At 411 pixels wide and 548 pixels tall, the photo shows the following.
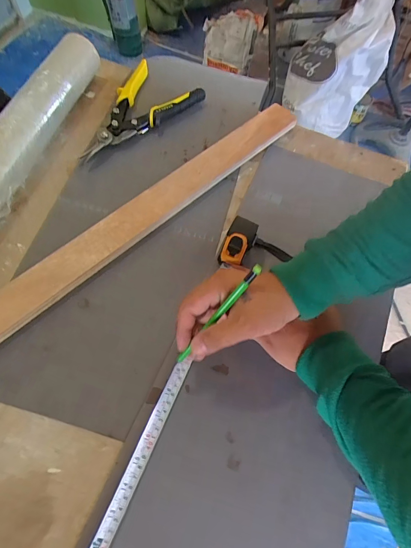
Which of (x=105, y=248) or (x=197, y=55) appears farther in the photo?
(x=197, y=55)

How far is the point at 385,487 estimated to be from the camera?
252mm

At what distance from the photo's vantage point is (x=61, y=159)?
52.5 centimetres

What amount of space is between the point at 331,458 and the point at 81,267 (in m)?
0.383

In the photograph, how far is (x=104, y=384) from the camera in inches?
15.30

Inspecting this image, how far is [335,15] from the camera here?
1.836 metres

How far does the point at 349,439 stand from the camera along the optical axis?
29.4 cm

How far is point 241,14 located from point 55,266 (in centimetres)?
167.1

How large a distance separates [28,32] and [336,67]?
2035 millimetres

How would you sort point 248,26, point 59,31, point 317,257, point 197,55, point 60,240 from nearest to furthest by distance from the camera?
point 317,257 < point 60,240 < point 248,26 < point 197,55 < point 59,31

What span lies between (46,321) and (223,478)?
28.0 centimetres

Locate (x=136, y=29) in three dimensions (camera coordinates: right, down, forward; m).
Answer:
(-0.384, -1.358, 1.799)

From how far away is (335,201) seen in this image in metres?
0.509

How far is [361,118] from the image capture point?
1736mm

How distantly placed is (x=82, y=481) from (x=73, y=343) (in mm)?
151

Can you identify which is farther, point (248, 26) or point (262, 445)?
point (248, 26)

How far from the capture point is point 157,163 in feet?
1.729

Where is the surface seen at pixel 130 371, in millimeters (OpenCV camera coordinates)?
(-93, 121, 402)

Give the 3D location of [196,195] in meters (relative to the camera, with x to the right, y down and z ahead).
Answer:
(-0.013, -0.117, 0.486)

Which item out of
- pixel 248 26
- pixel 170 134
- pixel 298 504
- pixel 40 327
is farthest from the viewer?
pixel 248 26

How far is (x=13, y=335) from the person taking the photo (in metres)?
0.391

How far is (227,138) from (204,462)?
0.463 metres

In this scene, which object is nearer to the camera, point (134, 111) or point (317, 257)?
point (317, 257)
